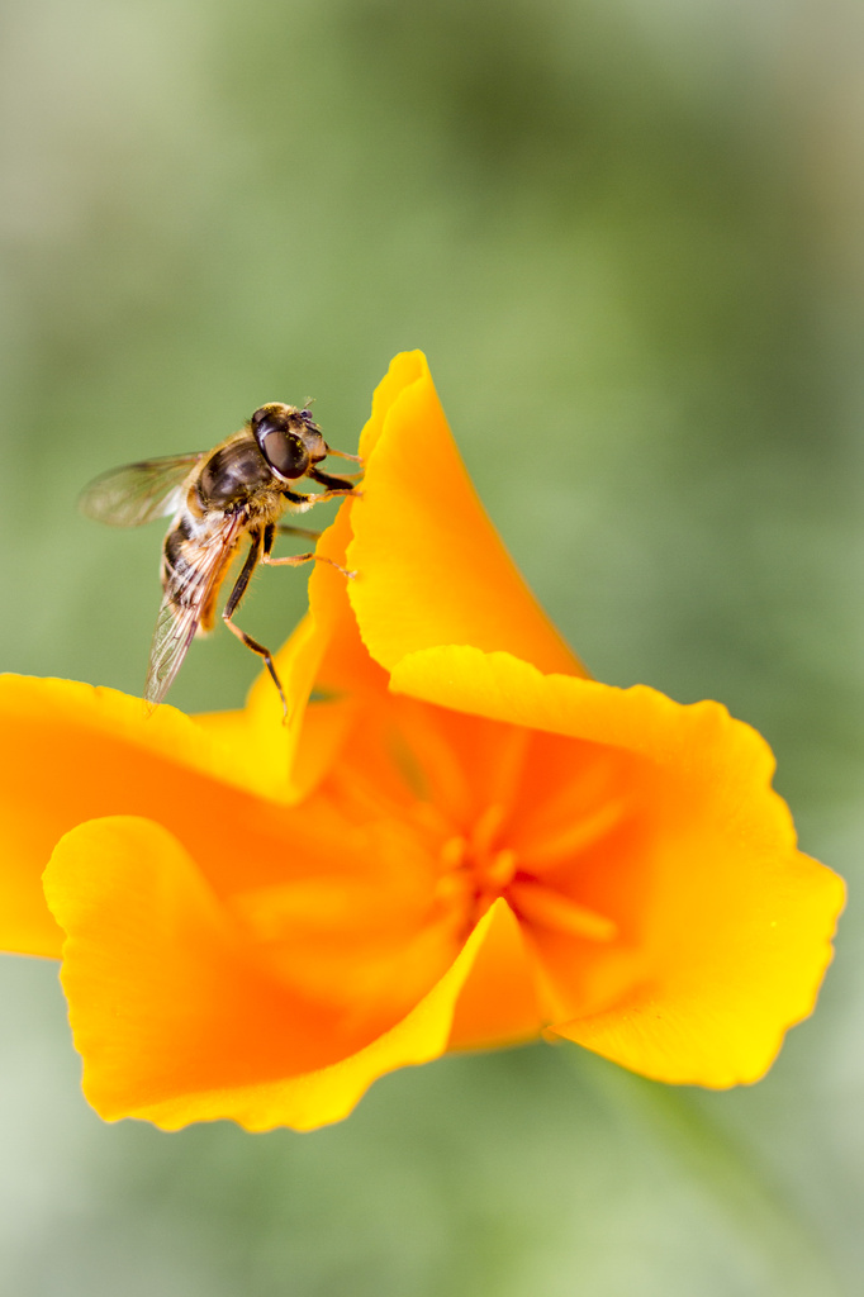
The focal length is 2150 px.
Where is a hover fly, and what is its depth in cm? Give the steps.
Pixel: (218, 523)
Endpoints: (146, 697), (295, 409)
Size in the image = √((295 − 146)² + (697 − 409)²) = 324 px
True size ≈ 1.3 cm
Distance = focal length × true size / size in the image = 2150 × 1.3 / 324 = 8.6 cm
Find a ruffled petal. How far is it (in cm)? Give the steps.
Pixel: (205, 996)
Endpoints: (46, 892), (365, 1089)
Size in the image = √((365 − 46)² + (1089 − 892)²) = 375 px
True size ≈ 1.3 cm
Distance = focal length × true size / size in the image = 2150 × 1.3 / 375 = 7.5 cm
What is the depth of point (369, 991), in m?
0.083
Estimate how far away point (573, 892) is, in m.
0.083
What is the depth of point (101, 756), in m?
0.079
